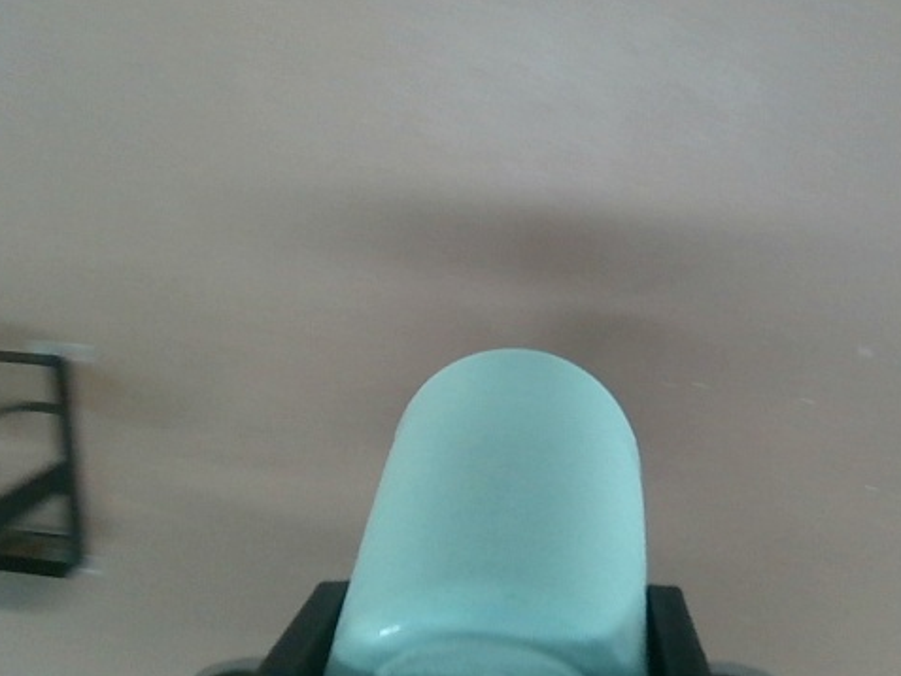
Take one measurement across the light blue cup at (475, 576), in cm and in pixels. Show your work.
Actual size ≈ 5.7 cm
Edge pixels: (352, 576), (645, 576)
Size in pixels = 645 − 352 = 293 px
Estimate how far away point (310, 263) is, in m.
0.380
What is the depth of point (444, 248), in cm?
37.6
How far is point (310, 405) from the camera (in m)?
0.402
